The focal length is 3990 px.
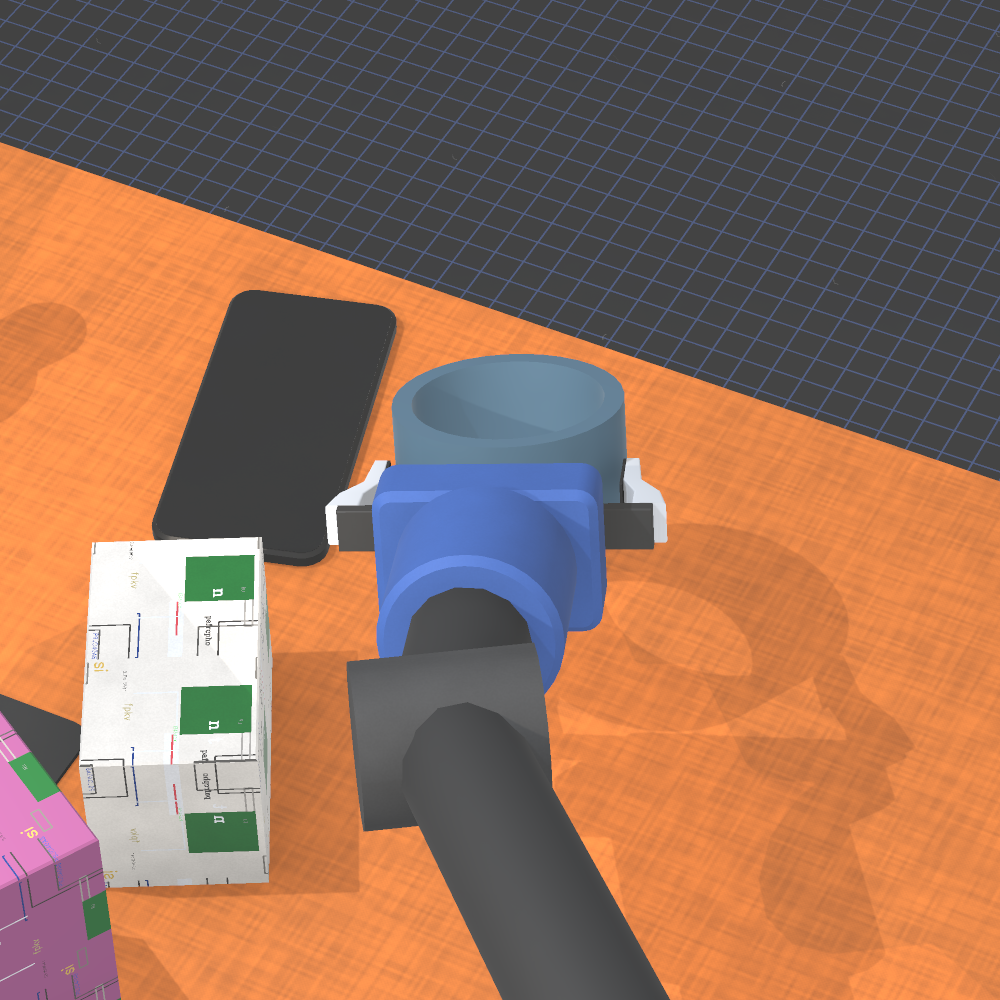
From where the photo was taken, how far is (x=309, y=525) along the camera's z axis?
169.4 centimetres

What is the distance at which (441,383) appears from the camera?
5.225 ft

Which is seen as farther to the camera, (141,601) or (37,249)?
(37,249)

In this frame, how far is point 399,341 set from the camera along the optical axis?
5.852 feet

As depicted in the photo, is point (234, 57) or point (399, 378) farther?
point (234, 57)

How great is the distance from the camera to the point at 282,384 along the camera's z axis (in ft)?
5.755

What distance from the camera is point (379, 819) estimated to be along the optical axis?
1349 mm

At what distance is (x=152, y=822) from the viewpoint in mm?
1541

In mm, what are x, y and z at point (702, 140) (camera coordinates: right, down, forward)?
(167, -296, 3285)

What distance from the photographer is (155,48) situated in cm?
337.8

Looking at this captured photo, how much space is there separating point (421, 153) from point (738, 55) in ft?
0.955

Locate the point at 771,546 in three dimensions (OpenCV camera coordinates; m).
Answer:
(0.115, 0.020, 1.693)

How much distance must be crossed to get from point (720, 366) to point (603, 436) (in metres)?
1.563

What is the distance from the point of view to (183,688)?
1542 millimetres

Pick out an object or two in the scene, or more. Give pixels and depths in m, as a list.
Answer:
- box [178, 712]: 1.534 m

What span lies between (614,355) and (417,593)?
0.374 m

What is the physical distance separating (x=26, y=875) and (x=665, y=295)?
190.5cm

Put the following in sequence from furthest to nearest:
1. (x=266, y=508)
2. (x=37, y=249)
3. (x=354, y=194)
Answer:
(x=354, y=194) → (x=37, y=249) → (x=266, y=508)
